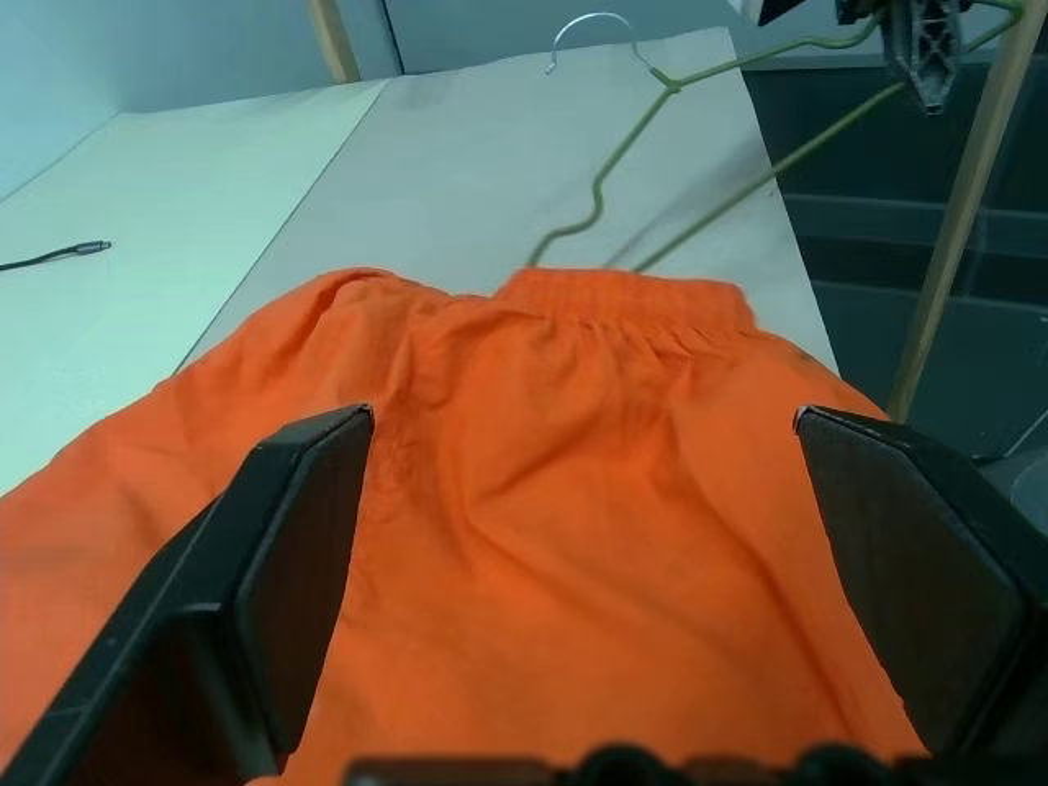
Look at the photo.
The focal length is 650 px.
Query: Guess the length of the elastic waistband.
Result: I'd say 0.125 meters.
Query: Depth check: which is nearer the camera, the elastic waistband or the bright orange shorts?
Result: The bright orange shorts is closer to the camera.
